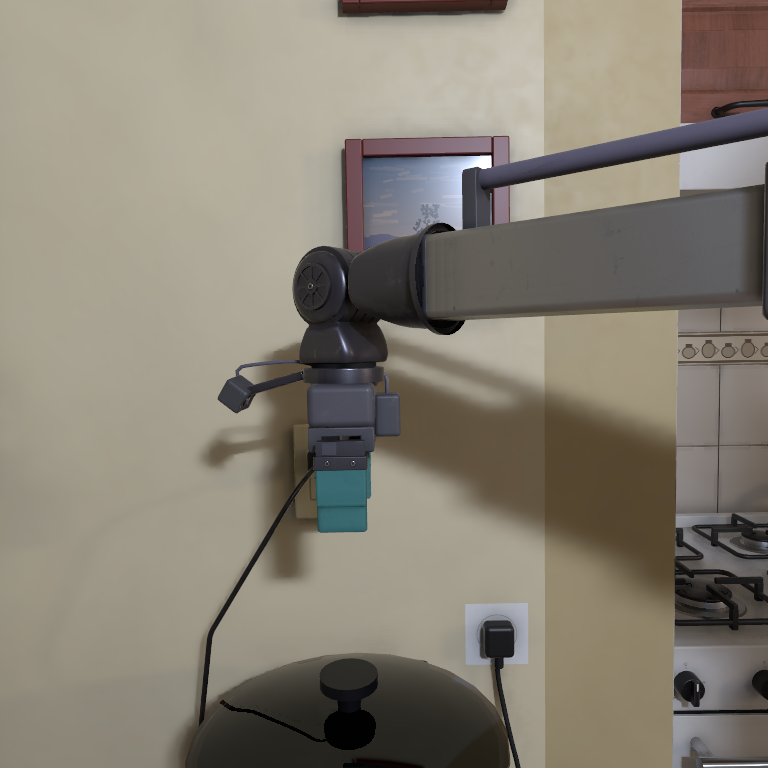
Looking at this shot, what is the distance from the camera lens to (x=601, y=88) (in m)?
0.705

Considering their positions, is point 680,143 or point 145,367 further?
point 145,367

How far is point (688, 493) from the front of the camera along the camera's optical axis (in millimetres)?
1475

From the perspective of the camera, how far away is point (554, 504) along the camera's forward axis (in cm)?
73.6

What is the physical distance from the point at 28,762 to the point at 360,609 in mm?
467

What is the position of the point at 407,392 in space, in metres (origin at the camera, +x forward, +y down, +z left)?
(0.729, 0.010, -0.029)

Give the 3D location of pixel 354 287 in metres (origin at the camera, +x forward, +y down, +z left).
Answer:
(0.460, -0.074, 0.023)

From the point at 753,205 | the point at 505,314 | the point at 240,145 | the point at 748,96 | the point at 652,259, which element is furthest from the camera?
the point at 748,96

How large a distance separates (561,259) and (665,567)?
1.763 ft

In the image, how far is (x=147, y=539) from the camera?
741 mm

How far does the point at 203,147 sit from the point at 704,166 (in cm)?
83.8

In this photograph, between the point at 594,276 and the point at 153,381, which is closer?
the point at 594,276

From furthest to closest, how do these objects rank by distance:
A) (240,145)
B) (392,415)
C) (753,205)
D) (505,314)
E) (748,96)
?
(748,96) → (240,145) → (392,415) → (505,314) → (753,205)

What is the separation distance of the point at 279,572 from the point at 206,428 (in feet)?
0.656

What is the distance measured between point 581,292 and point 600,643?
562 millimetres

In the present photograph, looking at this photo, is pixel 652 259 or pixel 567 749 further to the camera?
pixel 567 749

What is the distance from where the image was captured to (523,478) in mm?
735

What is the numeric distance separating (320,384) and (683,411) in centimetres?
125.8

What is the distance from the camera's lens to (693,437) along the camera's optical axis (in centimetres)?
146.6

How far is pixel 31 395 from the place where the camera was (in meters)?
0.731

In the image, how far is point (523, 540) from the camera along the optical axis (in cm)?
73.9

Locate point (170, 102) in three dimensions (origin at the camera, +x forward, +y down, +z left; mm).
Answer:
(708, -333, 253)

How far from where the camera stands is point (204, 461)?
2.411ft
